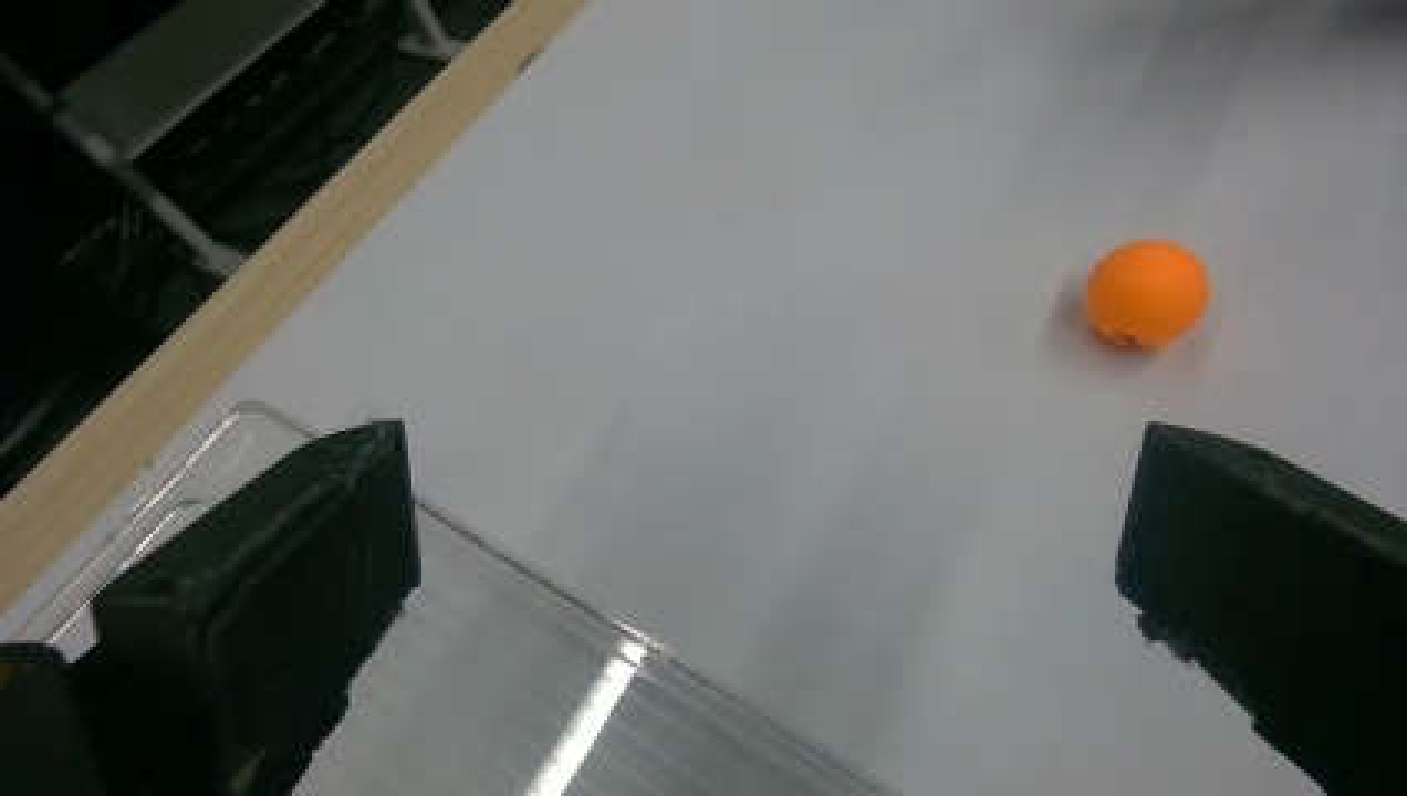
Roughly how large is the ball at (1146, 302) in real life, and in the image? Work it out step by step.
Physical size ≈ 4.0 cm
Endpoints: (1146, 240), (1146, 349)
Size in the image = 349 - 240 = 109 px
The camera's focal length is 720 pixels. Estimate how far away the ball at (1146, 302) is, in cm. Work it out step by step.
Distance = focal length · physical size / size in the image = 720 · 4.0 / 109 = 26.4 cm
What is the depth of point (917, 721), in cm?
23.1
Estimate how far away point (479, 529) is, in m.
0.30
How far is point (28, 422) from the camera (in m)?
1.19
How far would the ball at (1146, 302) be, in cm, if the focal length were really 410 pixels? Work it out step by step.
Distance = focal length · physical size / size in the image = 410 · 4.0 / 109 = 15.0 cm
